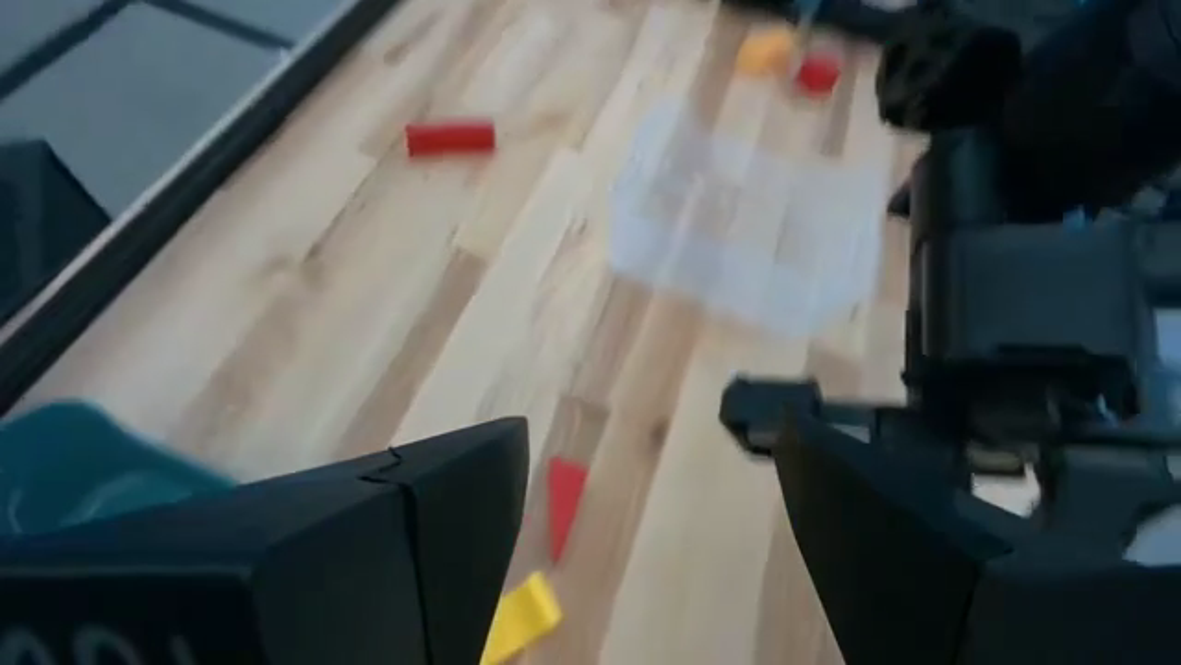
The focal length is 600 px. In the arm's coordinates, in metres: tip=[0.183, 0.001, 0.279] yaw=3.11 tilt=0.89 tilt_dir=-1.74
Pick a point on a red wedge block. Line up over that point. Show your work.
Red wedge block: pixel (567, 473)
Spot straight below the gripper: (538, 609)
Offset right in the picture ~ 0.016 m
Offset up in the picture ~ 0.087 m
Picture right, in the arm's axes = (cos(yaw), sin(yaw)) = (cos(3.11), sin(3.11)) = (-1.000, 0.032)
Picture up, in the arm's axes = (-sin(yaw), cos(yaw)) = (-0.032, -1.000)
Move = offset right * picture right + offset up * picture up = 0.016 * (-1.000, 0.032) + 0.087 * (-0.032, -1.000) = (-0.019, -0.086) m
Target = tip + move = (0.183, 0.001) + (-0.019, -0.086) = (0.164, -0.085) m
Distance to move = sqrt((-0.019)**2 + (-0.086)**2) = 0.088 m
Lined up already (within 0.02 m)? 0.088 >= 0.02, so no
